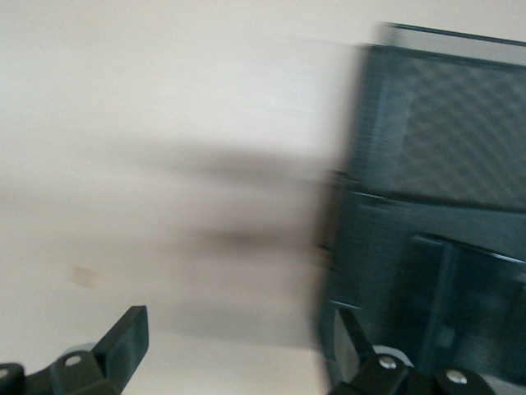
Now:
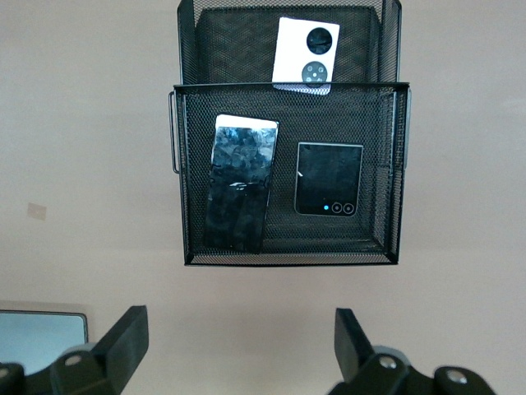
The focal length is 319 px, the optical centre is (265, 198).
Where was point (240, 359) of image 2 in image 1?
out of view
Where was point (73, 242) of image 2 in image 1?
hidden
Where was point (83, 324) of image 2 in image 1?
out of view
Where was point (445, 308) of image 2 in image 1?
out of view
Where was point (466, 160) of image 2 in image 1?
out of view
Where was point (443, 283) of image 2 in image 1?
out of view
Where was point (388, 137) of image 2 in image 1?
out of view
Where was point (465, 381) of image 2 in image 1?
on the gripper
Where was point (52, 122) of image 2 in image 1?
[124, 163]
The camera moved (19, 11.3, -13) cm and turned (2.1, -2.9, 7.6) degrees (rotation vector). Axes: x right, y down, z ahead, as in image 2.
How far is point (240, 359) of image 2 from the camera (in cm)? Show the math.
Same point in image 1: out of view, so can't triangulate
Depth by eye: about 55.2 cm
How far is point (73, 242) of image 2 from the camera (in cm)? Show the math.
Same point in image 1: hidden, so can't triangulate
Depth by eye: about 52.3 cm
